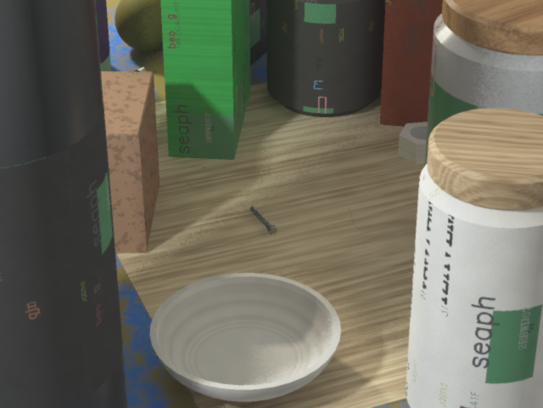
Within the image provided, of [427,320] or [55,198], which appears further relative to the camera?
[427,320]

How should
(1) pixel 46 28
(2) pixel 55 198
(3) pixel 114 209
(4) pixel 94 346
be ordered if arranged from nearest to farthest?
(1) pixel 46 28, (2) pixel 55 198, (4) pixel 94 346, (3) pixel 114 209

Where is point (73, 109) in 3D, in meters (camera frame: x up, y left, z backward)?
(0.034, 0.071, -0.475)

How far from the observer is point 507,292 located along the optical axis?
1.709 feet

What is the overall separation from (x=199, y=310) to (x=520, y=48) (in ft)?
0.64

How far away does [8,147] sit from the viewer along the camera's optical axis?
0.46m

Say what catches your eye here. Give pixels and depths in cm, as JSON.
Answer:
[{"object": "bolt", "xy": [264, 221], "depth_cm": 71.6}]

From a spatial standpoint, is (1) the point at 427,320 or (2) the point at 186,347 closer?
(1) the point at 427,320

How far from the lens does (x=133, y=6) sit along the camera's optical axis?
2.883ft

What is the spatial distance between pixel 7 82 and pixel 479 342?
21.6cm

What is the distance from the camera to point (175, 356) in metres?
0.61

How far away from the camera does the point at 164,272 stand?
68.1 cm

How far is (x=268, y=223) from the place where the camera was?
71.4cm

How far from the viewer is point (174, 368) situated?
1.906 feet

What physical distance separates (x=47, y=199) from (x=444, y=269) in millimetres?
160

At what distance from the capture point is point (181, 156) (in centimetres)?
78.0

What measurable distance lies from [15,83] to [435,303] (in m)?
0.20

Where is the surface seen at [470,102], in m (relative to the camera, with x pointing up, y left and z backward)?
(0.048, -0.093, -0.620)
